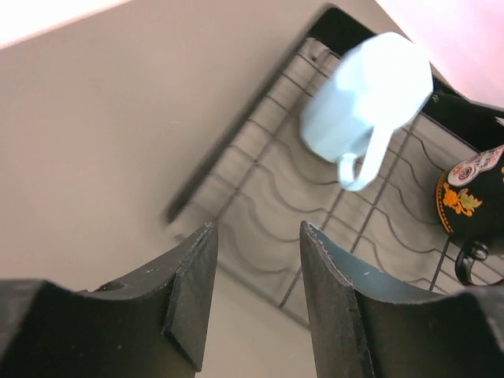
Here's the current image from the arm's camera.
**Question:** Would the gripper have to move left or right to meet the orange flower decal? Reply in plain English.
**Answer:** To bring the tool in line with the orange flower decal, nudge it right.

**Question:** what's the forward distance to the orange flower decal from the fingertips along the approach axis
[cm] Reply in plain English.
**Answer:** Ignoring sideways offset, the orange flower decal is ahead of the fingertips along the gripper's axis by 10.3 cm.

**Question:** Sideways adjustment for the light blue mug, in cm? Reply in plain English.
**Answer:** The left-right offset of the light blue mug with respect to the end effector is 8.3 cm to the right.

**Question:** gripper pushed 30 cm where it points... still short of the light blue mug?
**Answer:** No.

